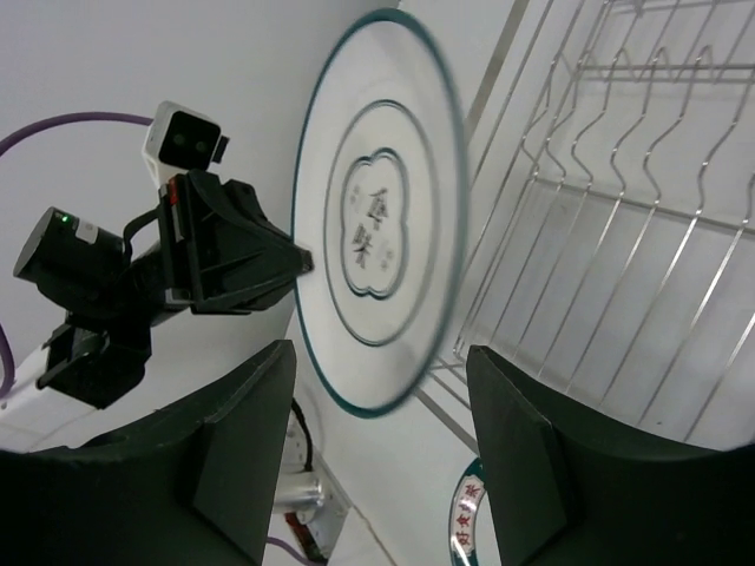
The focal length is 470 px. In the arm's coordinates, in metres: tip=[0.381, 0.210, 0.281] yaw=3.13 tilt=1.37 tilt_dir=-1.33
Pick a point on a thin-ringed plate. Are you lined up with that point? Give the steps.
Thin-ringed plate: at (379, 218)
Going straight down, the gripper lands at: (706, 416)
Error right in the image ≈ -0.034 m
Error up in the image ≈ 0.077 m
Image right, in the arm's axes = (cos(yaw), sin(yaw)) = (cos(3.13), sin(3.13)) = (-1.000, 0.012)
Image up, in the arm's axes = (-sin(yaw), cos(yaw)) = (-0.012, -1.000)
Move = error right × image right + error up × image up = -0.034 × (-1.000, 0.012) + 0.077 × (-0.012, -1.000) = (0.033, -0.077) m
New position = tip + move = (0.381, 0.210) + (0.033, -0.077) = (0.414, 0.133) m
Length of the move = √(0.033² + (-0.077)²) = 0.084 m
Lined up (within 0.02 m)? 0.084 ≥ 0.02, so no
